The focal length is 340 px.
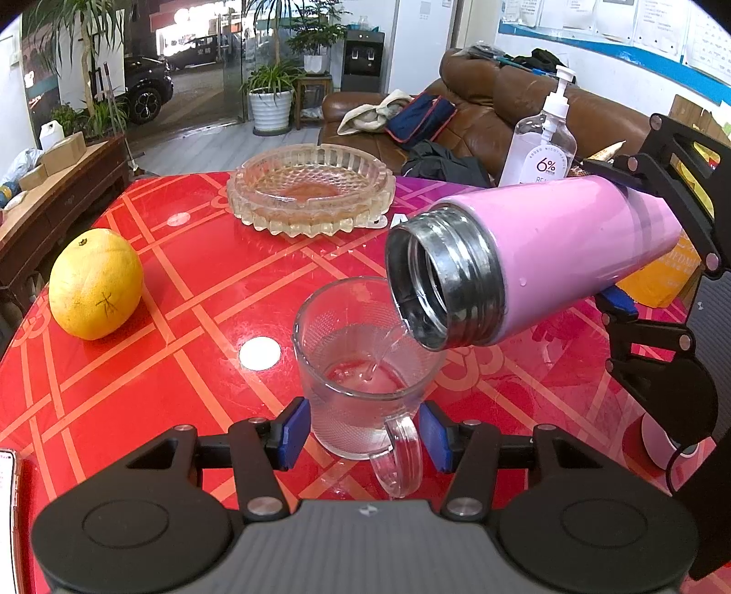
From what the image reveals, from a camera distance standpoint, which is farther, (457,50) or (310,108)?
(310,108)

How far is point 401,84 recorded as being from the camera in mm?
2377

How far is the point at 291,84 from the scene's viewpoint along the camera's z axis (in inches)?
89.20

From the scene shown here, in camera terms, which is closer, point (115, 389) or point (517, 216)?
point (517, 216)

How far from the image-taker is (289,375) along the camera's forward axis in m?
0.24

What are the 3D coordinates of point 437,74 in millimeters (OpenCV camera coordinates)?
(587, -2092, 2252)

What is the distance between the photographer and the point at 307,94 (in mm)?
2504

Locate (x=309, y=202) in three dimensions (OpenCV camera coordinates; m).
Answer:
(-0.055, -0.116, 0.305)

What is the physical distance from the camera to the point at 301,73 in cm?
232.5

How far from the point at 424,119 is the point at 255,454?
1636 mm

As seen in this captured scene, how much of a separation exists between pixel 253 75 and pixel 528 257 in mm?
3224

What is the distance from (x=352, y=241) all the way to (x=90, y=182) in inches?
78.86

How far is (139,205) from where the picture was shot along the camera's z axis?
0.38 metres

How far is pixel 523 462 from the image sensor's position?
0.280 feet

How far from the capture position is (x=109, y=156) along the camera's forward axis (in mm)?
1462

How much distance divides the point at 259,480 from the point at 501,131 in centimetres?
129.4

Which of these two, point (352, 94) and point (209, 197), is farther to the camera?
point (352, 94)

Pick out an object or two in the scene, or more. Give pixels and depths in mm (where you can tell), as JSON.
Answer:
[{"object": "pink flask", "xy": [562, 251], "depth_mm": 118}, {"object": "glass mug", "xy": [361, 366]}, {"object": "red table", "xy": [136, 388], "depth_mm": 212}]
